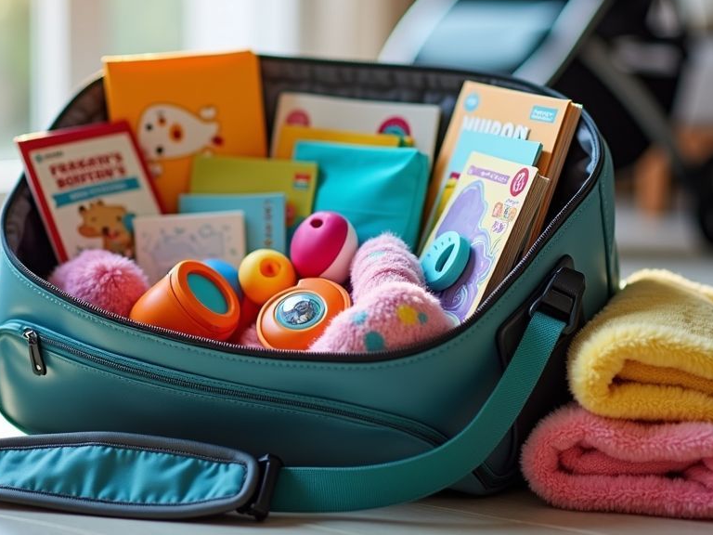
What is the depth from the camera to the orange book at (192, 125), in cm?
129.9
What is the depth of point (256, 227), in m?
1.236
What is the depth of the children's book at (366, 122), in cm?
130.5
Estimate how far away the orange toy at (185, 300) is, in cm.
104.7
